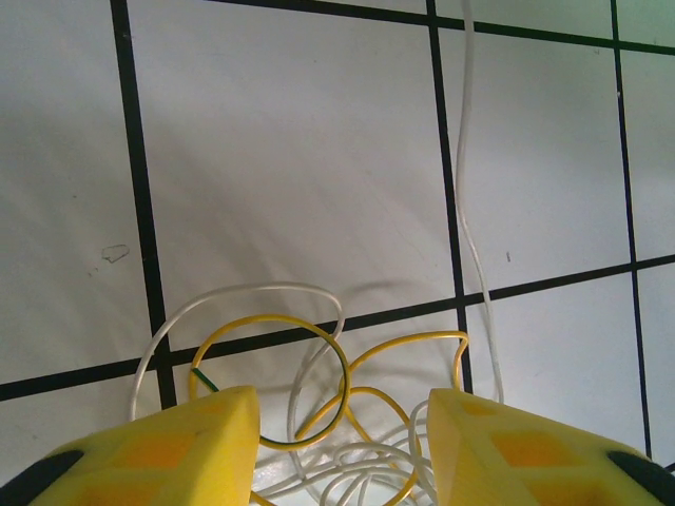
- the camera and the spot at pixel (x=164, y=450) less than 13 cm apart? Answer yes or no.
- Yes.
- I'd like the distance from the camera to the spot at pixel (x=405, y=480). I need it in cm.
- ~14.1 cm.
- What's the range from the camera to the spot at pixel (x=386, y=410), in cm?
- ~13.9 cm.
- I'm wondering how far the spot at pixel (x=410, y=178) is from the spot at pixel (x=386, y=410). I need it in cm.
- ~7.9 cm.
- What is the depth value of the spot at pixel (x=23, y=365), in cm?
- ~10.0 cm.
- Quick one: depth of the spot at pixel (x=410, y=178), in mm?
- ~143 mm.
